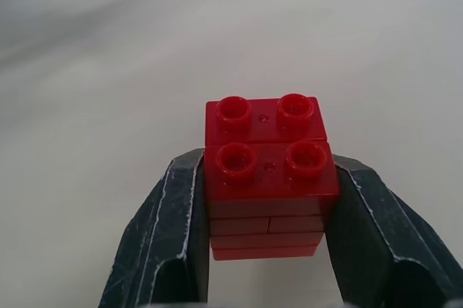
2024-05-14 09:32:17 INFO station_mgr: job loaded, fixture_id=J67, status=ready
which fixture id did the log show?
J67

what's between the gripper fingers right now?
a red studded toy block

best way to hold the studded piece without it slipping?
grip its flat sides evenly

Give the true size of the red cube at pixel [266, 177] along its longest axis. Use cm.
4.4

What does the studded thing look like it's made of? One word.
plastic

